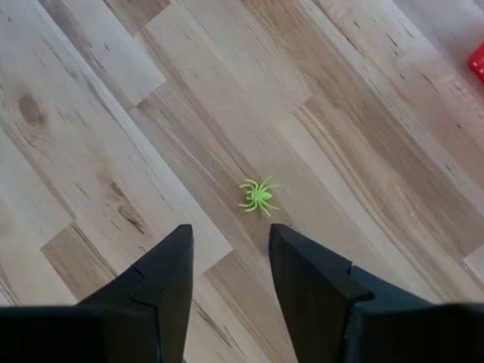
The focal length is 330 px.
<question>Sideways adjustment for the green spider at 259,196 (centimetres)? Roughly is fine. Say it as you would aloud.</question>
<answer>right by three centimetres</answer>
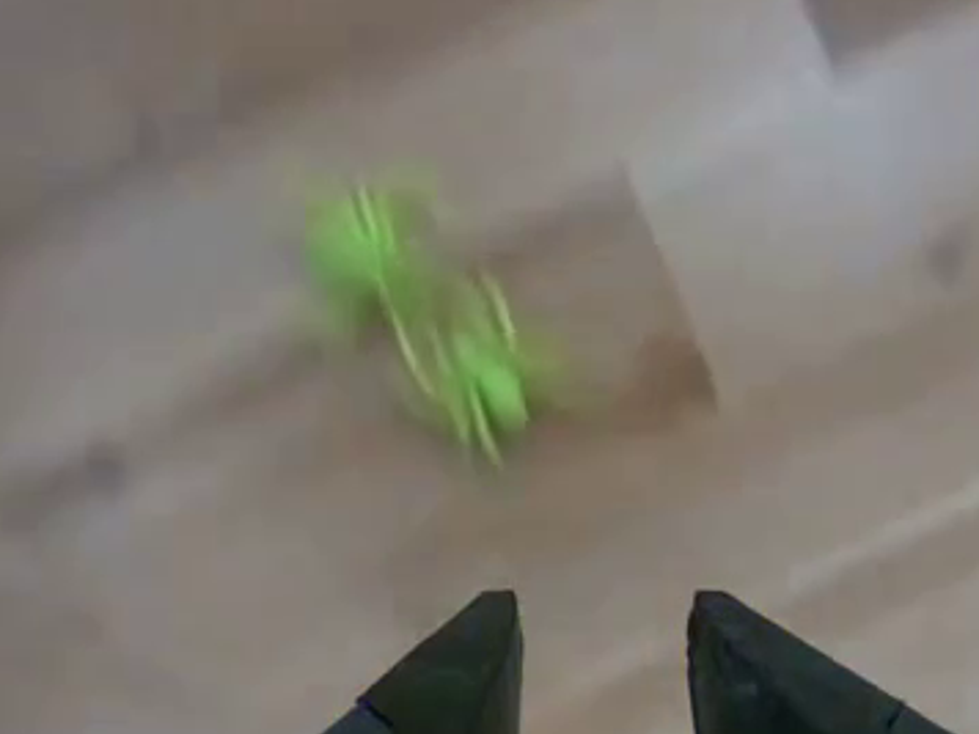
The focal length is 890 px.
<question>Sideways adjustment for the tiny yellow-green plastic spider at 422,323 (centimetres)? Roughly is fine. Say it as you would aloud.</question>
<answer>left by three centimetres</answer>
